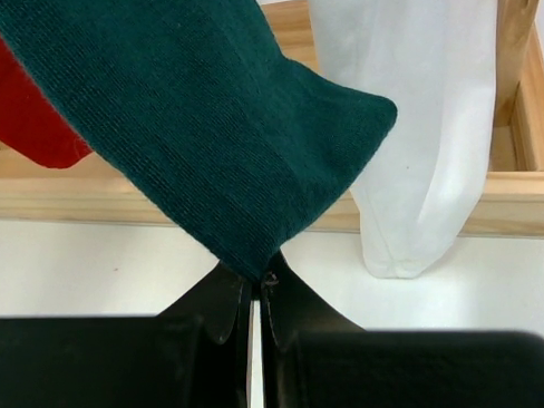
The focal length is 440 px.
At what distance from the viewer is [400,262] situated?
27.8 centimetres

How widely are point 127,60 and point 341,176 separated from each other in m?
0.066

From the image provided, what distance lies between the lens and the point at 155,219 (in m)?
0.370

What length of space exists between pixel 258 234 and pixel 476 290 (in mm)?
229

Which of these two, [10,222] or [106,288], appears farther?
[10,222]

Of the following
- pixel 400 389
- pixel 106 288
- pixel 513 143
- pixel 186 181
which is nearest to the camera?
pixel 400 389

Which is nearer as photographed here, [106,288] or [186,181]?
[186,181]

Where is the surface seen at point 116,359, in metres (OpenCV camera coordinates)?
(-0.012, 0.012, 0.033)

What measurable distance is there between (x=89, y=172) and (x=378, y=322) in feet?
1.038

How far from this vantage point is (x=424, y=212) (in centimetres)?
25.0

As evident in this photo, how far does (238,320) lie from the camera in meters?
0.077

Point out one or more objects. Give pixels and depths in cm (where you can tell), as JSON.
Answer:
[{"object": "white cloth", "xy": [414, 86], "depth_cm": 18.7}, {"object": "dark teal sock", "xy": [225, 86]}]

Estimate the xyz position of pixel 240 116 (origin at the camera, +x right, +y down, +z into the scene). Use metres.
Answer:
(-0.008, -0.021, 0.102)

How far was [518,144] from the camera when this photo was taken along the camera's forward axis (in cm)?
30.1

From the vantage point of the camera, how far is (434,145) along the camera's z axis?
22.2 centimetres

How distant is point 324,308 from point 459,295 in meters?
0.229

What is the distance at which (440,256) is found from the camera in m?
0.300

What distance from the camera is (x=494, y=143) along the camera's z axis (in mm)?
320
